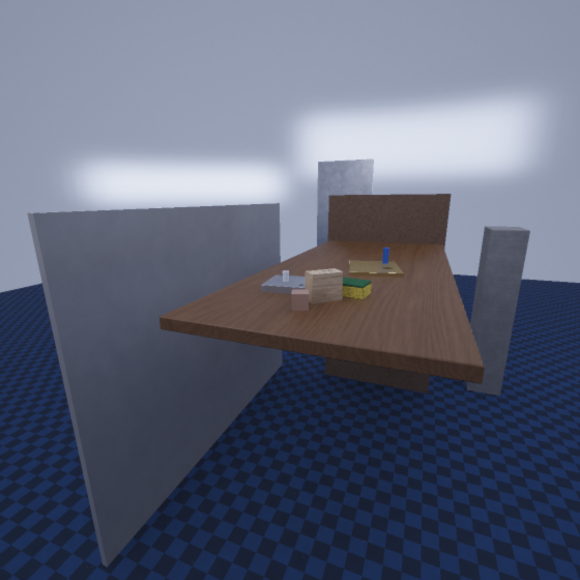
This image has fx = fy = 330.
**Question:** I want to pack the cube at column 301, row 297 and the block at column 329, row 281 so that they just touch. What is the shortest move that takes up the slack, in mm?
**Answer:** 13

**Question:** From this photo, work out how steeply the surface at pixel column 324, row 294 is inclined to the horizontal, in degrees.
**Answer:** 90

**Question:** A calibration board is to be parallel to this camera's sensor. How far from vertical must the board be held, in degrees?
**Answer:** 15

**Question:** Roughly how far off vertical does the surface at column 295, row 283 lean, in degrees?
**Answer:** 89

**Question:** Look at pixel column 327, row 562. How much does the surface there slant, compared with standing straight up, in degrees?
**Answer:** 90

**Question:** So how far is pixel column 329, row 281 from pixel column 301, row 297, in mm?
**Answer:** 93

